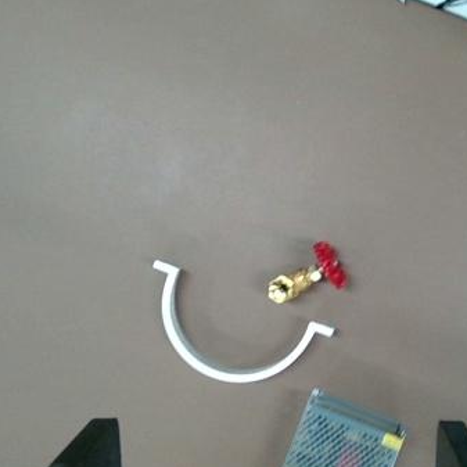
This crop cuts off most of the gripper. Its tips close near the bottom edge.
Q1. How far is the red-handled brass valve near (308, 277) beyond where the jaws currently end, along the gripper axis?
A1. 38.1 cm

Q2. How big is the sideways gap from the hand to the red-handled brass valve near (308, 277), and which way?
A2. 0.6 cm right

